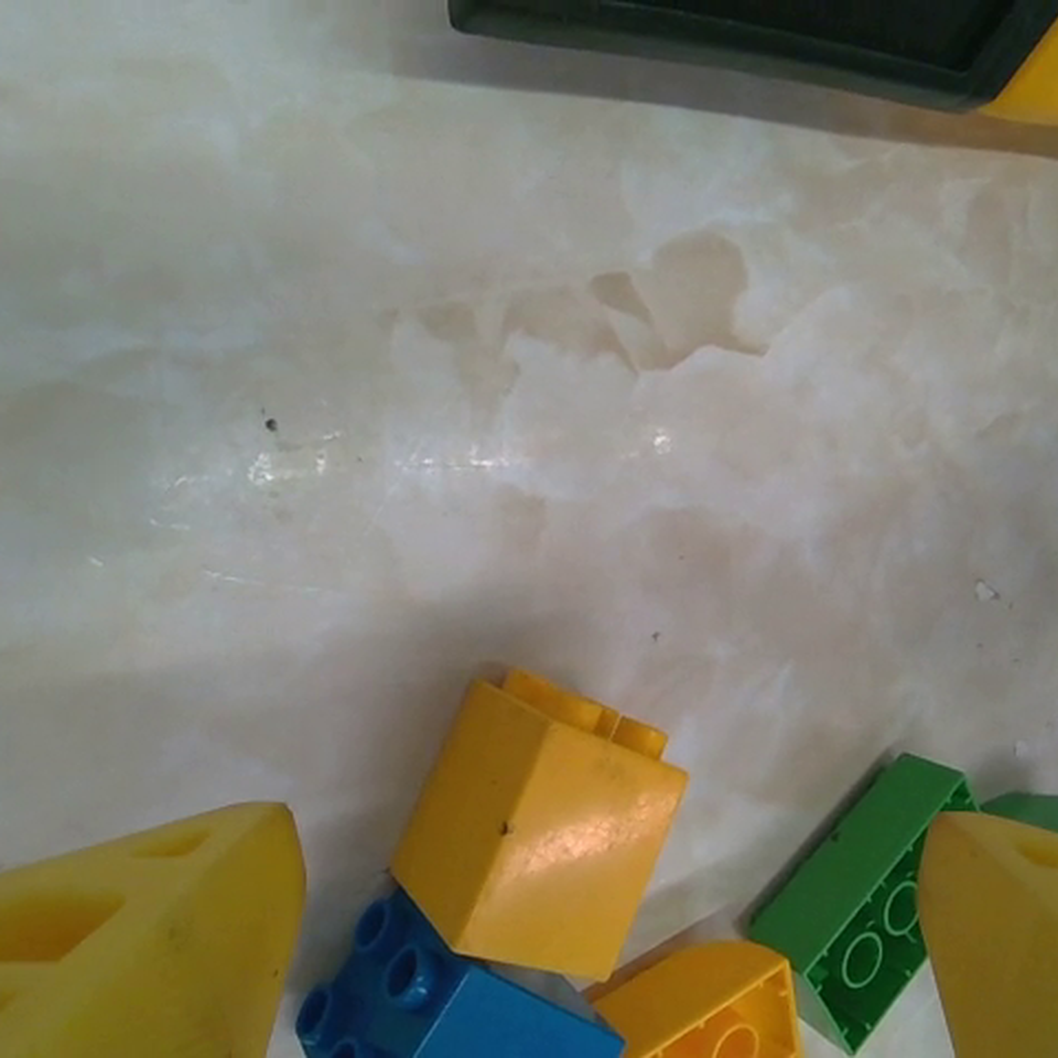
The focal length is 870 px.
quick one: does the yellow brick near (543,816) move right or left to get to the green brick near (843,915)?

right

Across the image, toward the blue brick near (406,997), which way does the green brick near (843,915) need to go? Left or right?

left

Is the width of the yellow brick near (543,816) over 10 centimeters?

No.

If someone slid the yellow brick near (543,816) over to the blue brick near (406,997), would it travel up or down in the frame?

down

